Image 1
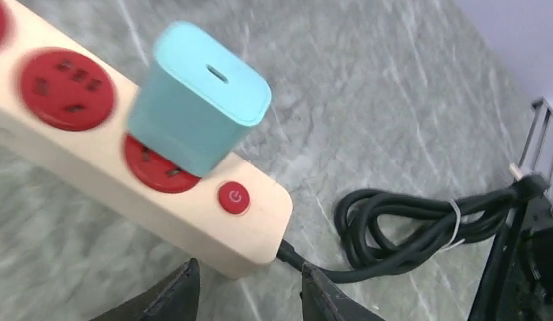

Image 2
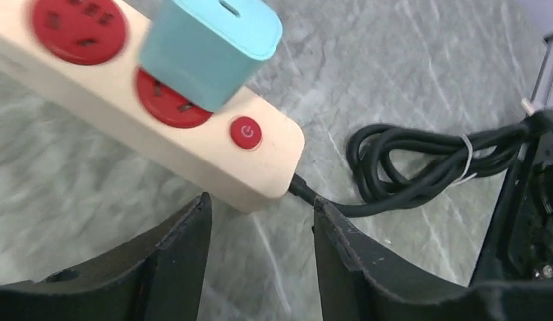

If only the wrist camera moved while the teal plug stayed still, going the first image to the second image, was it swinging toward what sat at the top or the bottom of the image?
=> the bottom
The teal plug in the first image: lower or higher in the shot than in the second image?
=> lower
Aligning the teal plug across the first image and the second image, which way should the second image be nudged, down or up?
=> down
